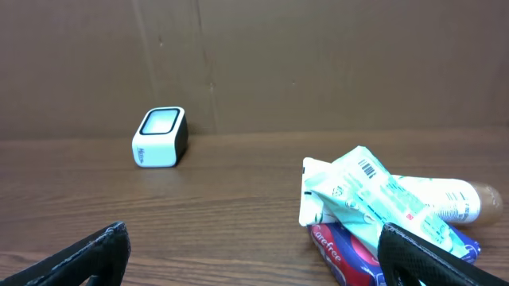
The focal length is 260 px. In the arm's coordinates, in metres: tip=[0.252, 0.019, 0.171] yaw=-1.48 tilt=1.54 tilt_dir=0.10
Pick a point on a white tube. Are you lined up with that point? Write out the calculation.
White tube: at (456, 200)
Where the gripper would land if it went straight down: below the image
Error right in the image: about 0.206 m
Error up in the image: about 0.148 m
Image right, in the arm's axes = (cos(yaw), sin(yaw)) = (cos(-1.48), sin(-1.48)) = (0.091, -0.996)
Image up, in the arm's axes = (-sin(yaw), cos(yaw)) = (0.996, 0.091)
Move = error right * image right + error up * image up = 0.206 * (0.091, -0.996) + 0.148 * (0.996, 0.091) = (0.166, -0.192) m
Goal = tip + move = (0.252, 0.019) + (0.166, -0.192) = (0.418, -0.173) m
Length of the move = sqrt(0.166^2 + (-0.192)^2) = 0.254 m
Lined up (within 0.02 m)? 0.254 >= 0.02, so no
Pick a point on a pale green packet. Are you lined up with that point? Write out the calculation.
Pale green packet: at (374, 190)
Where the gripper would land if it went straight down: below the image
Error right in the image: about 0.109 m
Error up in the image: about 0.133 m
Image right, in the arm's axes = (cos(yaw), sin(yaw)) = (cos(-1.48), sin(-1.48)) = (0.091, -0.996)
Image up, in the arm's axes = (-sin(yaw), cos(yaw)) = (0.996, 0.091)
Move = error right * image right + error up * image up = 0.109 * (0.091, -0.996) + 0.133 * (0.996, 0.091) = (0.142, -0.096) m
Goal = tip + move = (0.252, 0.019) + (0.142, -0.096) = (0.394, -0.077) m
Length of the move = sqrt(0.142^2 + (-0.096)^2) = 0.171 m
Lined up (within 0.02 m)? 0.171 >= 0.02, so no
